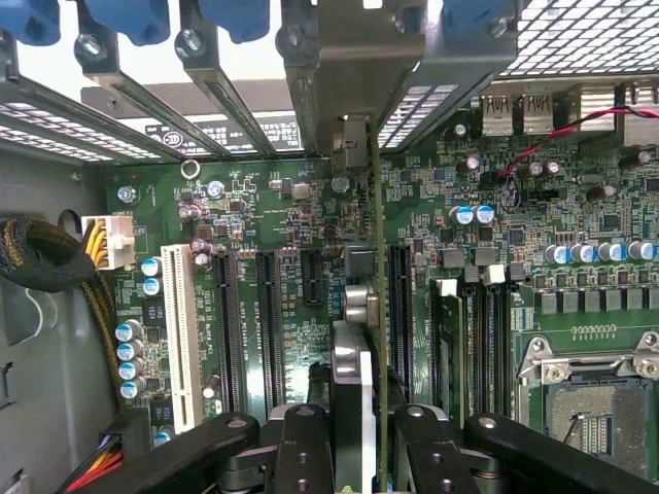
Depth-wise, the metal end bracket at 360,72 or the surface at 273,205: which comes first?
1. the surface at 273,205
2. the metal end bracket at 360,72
2
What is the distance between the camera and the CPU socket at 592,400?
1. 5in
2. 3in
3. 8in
3
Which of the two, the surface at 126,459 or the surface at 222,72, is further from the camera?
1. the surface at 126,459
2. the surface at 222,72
1
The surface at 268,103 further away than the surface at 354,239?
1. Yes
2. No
2
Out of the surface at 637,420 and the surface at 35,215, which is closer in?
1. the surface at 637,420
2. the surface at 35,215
2
